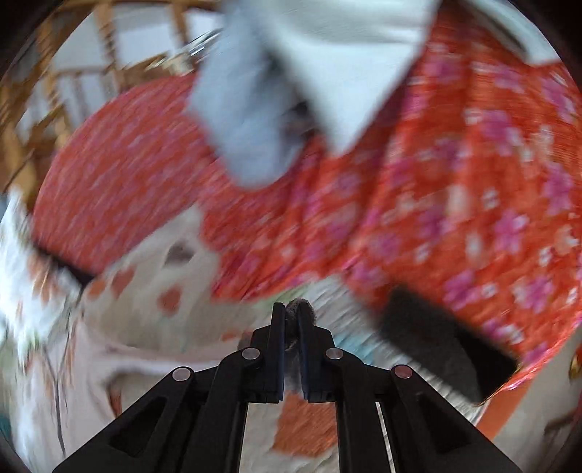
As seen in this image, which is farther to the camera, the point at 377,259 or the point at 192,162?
the point at 192,162

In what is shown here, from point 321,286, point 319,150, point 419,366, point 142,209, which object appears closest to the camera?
point 419,366

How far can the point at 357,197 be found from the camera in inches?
11.10

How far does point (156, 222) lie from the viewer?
1.850 feet

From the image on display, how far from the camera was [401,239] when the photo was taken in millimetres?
263

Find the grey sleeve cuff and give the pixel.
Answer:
(292, 312)

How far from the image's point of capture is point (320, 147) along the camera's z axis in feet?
0.936

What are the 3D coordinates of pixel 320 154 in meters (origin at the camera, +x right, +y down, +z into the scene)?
(0.046, -0.133, 0.290)

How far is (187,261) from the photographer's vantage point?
0.446 metres

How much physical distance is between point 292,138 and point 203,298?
0.299 meters

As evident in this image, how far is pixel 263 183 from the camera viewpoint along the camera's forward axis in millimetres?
319

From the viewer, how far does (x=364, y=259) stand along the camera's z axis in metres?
0.309

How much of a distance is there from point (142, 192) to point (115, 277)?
0.235 metres

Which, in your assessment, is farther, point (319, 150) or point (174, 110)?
point (174, 110)

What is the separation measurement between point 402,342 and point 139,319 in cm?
44.7

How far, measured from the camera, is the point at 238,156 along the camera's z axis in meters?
0.273

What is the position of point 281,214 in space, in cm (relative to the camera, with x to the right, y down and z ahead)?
(-1.0, -6.0, 36.8)

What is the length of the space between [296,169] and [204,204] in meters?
0.305
